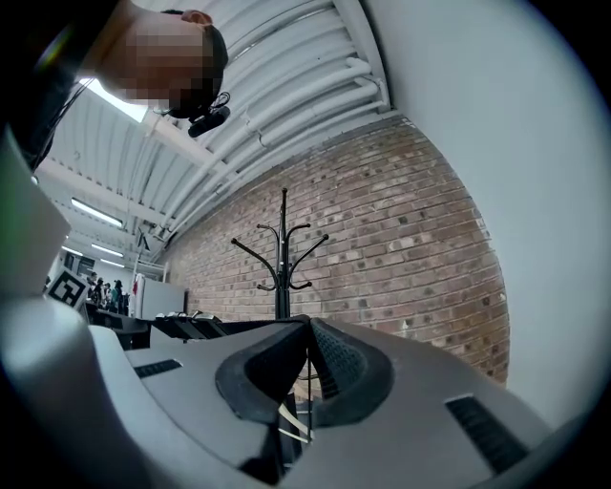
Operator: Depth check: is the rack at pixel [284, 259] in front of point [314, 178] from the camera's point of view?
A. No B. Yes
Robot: B. Yes
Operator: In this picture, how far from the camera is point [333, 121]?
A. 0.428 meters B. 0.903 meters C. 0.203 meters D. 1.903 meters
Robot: B. 0.903 meters
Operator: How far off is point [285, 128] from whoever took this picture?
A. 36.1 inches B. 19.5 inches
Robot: A. 36.1 inches
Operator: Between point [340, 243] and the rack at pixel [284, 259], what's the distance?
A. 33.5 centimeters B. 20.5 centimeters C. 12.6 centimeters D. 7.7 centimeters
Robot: A. 33.5 centimeters
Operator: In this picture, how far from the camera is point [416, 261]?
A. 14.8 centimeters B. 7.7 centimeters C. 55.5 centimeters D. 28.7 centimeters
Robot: C. 55.5 centimeters
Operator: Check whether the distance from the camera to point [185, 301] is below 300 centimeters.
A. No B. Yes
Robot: B. Yes
